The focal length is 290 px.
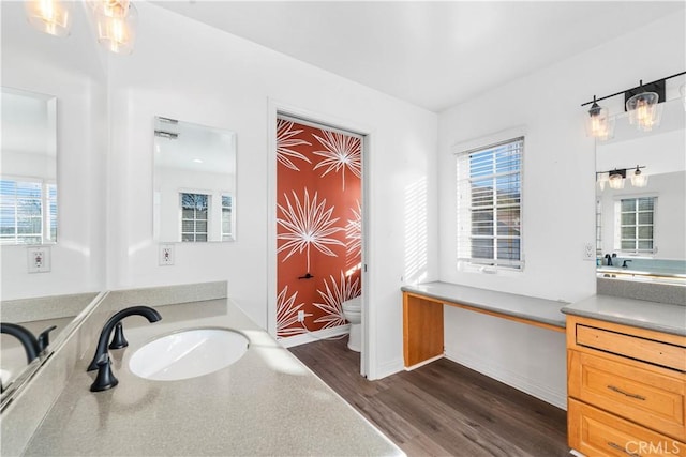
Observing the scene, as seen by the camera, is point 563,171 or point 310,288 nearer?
point 563,171

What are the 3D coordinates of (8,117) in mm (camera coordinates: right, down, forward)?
(-677, -225, 588)

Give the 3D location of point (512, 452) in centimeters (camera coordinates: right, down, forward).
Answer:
(95, 126, 163)

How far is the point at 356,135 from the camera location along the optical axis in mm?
2512

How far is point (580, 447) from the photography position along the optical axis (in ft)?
5.17

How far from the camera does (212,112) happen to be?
170cm

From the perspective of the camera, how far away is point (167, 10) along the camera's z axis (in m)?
1.58

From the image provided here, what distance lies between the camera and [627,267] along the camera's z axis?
1.82m

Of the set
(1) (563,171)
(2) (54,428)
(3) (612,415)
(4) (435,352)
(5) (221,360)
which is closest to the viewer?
(2) (54,428)

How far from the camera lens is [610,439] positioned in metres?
1.47

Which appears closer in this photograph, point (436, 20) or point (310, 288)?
point (436, 20)

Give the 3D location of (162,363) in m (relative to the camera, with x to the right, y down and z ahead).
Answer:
(-0.68, 0.51, 1.09)

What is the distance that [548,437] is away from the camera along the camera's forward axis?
5.74 ft

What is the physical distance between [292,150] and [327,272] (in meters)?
1.43

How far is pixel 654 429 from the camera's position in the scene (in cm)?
134

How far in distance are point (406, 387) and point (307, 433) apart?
2054 mm

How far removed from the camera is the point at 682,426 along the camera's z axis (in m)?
1.27

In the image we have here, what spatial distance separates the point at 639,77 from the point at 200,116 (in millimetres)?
2656

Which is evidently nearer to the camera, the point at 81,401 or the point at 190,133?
the point at 81,401

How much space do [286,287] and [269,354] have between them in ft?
7.40

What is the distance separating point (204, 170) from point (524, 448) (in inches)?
95.6

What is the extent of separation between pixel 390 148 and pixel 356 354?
2039mm

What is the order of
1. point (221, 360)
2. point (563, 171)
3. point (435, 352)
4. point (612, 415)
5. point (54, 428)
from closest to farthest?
point (54, 428) → point (221, 360) → point (612, 415) → point (563, 171) → point (435, 352)
